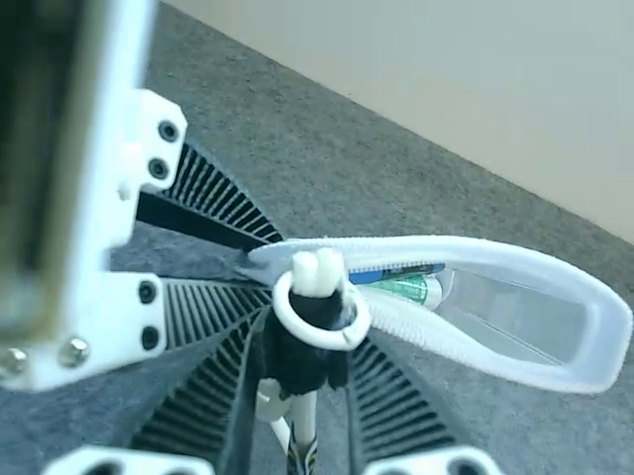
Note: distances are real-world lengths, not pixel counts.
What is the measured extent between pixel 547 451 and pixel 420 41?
381 mm

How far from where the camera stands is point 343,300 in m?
0.116

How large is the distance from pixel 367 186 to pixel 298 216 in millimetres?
88

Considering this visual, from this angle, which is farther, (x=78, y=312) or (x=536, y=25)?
(x=536, y=25)

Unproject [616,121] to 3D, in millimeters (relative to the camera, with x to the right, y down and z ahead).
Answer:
(283, -115, 439)

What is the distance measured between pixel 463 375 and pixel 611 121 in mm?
310

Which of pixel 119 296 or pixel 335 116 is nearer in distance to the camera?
pixel 119 296

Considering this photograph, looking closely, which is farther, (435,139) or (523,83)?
(435,139)

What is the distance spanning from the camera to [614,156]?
1.502ft

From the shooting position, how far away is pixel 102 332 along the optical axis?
0.104m

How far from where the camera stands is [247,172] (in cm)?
38.4

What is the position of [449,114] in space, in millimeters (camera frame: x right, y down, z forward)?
(133, -136, 492)

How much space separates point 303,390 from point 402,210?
307 millimetres

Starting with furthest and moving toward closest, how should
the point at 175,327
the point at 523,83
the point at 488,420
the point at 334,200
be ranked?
the point at 523,83
the point at 334,200
the point at 488,420
the point at 175,327

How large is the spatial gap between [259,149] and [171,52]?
0.166 metres

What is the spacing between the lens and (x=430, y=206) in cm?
42.8

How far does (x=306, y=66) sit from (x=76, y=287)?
18.74 inches

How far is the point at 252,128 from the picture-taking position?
1.407ft

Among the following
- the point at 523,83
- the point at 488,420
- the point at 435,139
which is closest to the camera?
the point at 488,420

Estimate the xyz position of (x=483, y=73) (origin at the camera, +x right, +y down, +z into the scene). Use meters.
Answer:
(0.157, -0.167, 0.454)

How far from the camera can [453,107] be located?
0.486m

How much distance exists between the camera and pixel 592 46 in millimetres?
406

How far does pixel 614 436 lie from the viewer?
0.311 metres
